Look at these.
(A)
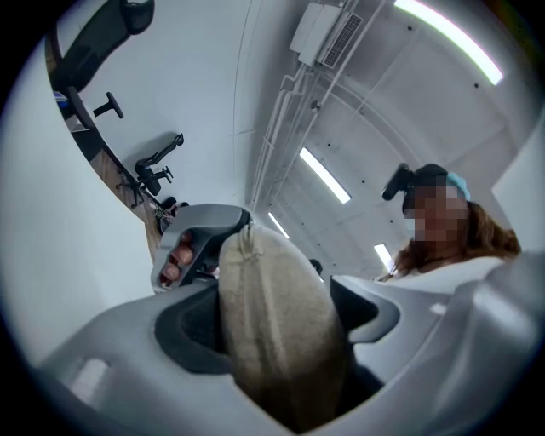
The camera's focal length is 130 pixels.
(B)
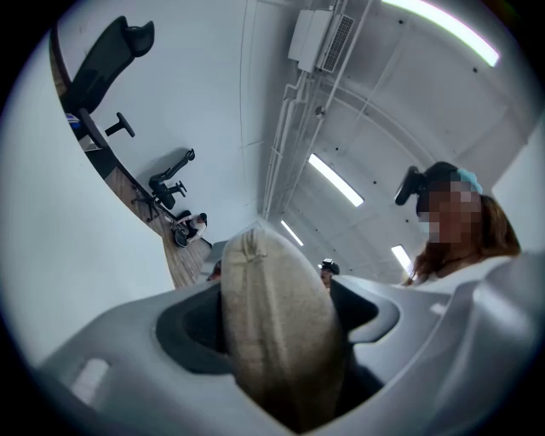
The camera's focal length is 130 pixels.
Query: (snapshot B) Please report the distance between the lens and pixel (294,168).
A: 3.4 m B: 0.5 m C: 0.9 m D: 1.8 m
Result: A
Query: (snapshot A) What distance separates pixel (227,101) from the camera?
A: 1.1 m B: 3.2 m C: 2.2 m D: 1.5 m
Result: D
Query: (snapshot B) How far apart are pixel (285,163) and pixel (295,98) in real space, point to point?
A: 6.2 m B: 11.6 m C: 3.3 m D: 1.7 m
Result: D
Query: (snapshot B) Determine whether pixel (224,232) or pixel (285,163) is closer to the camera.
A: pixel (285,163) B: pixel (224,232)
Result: A
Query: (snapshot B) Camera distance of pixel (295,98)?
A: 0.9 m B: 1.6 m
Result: B
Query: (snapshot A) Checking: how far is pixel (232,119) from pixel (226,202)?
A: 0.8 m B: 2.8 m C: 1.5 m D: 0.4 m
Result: B
